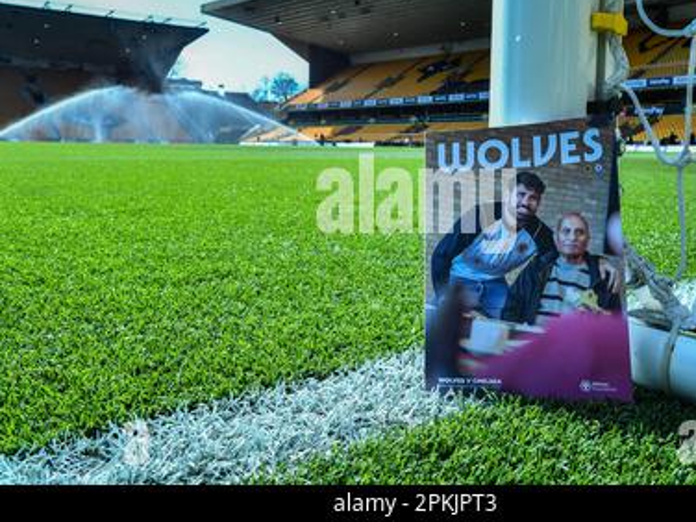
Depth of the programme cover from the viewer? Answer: 729 mm
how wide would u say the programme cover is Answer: 170 mm
